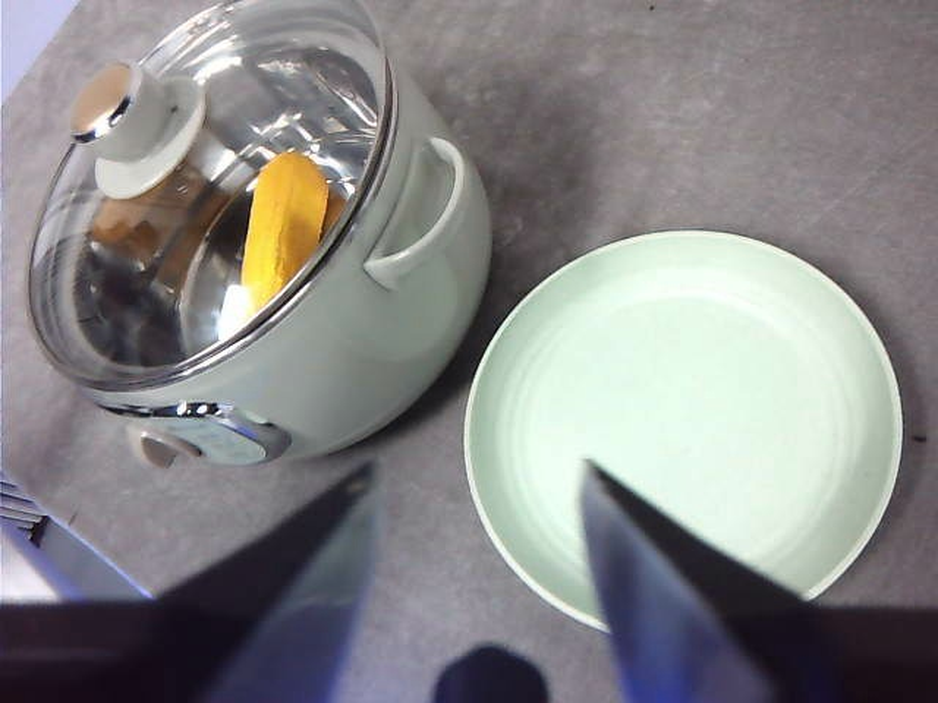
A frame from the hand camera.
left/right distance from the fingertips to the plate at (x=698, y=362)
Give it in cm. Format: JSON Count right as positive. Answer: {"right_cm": 11.2}
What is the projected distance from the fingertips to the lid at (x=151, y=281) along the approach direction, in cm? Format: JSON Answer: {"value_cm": 31.0}
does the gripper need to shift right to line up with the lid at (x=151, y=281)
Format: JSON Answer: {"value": false}
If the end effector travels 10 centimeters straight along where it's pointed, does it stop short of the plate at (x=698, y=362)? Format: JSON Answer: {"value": true}
